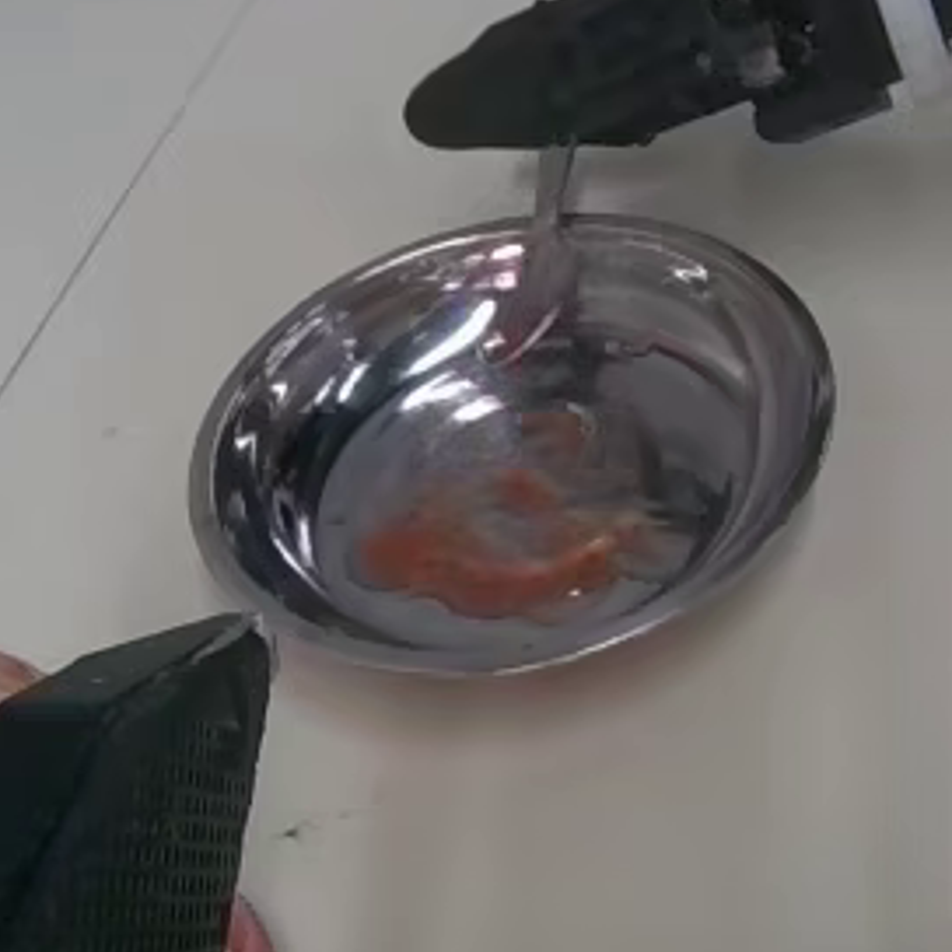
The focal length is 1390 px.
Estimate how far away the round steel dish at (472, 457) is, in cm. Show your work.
True size ≈ 13.9 cm
Opposite edges: (201, 548), (825, 340)
Size in pixels = √((825 - 201)² + (548 - 340)²) = 658 px
Depth = focal length · true size / size in pixels = 1390 · 13.9 / 658 = 29.4 cm
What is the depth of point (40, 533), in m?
0.34
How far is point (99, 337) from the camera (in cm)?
38.8
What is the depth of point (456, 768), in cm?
27.1
